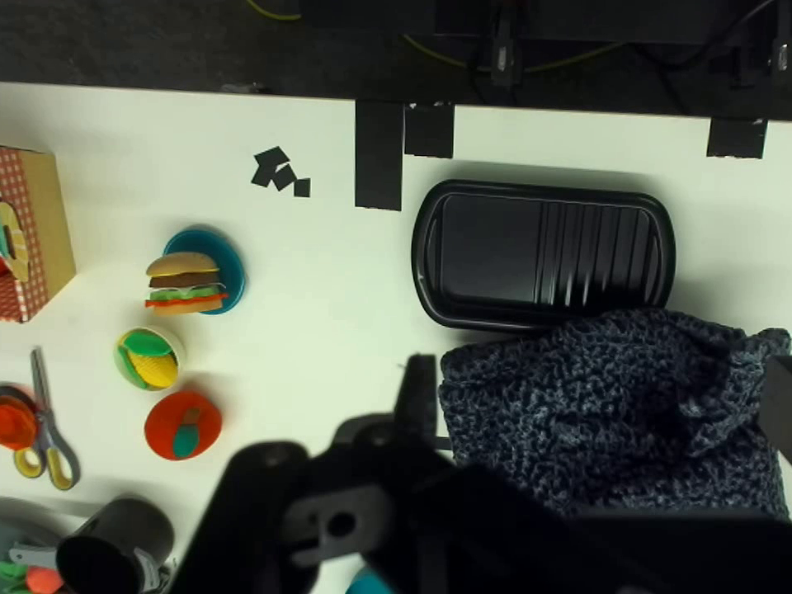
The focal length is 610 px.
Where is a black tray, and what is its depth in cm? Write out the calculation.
Location: (485, 247)
Edges: (411, 250), (675, 269)
Size in the image = sqrt((675 - 411)**2 + (269 - 250)**2) = 265 px
Physical size ~ 26.3 cm
Depth = focal length * physical size / size in the image = 610 * 26.3 / 265 = 60.5 cm
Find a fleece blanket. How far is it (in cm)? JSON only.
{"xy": [617, 428], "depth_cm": 54.9}
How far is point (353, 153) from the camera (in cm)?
62.7
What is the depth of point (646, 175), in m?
0.586
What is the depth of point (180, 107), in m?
0.641
